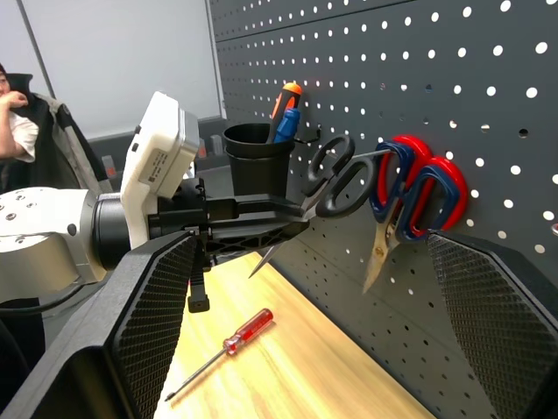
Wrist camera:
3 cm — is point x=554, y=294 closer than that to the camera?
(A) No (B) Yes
(A) No
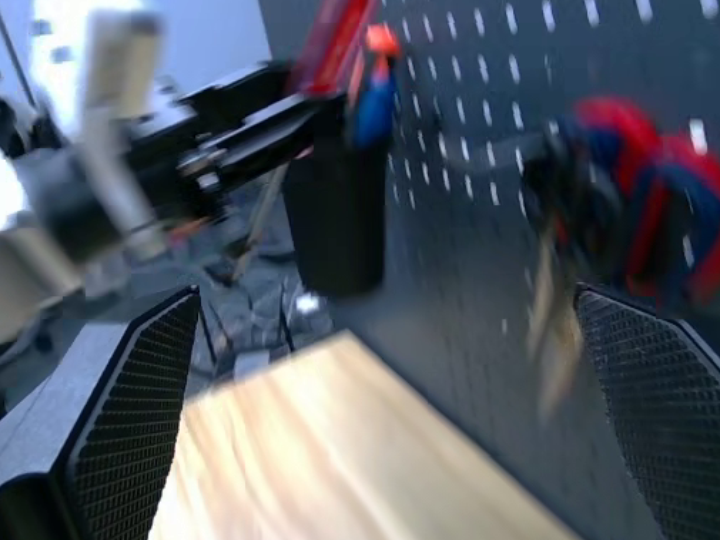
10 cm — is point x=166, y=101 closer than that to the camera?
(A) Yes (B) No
(B) No
